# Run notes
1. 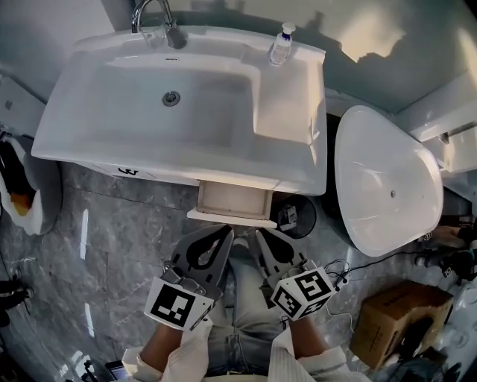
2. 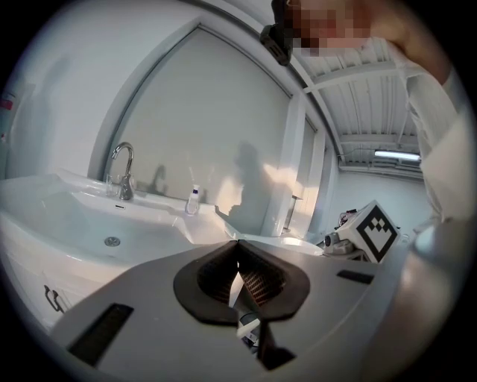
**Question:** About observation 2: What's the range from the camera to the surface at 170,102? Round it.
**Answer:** 59 centimetres

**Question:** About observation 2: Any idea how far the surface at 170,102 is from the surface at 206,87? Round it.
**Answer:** 33 centimetres

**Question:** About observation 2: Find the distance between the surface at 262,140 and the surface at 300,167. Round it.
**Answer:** 92 centimetres

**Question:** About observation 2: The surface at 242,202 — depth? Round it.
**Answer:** 105 centimetres

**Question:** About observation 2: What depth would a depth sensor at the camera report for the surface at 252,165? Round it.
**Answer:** 106 centimetres

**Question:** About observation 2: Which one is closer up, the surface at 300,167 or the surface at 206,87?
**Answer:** the surface at 206,87

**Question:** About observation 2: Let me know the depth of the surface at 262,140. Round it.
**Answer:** 110 centimetres

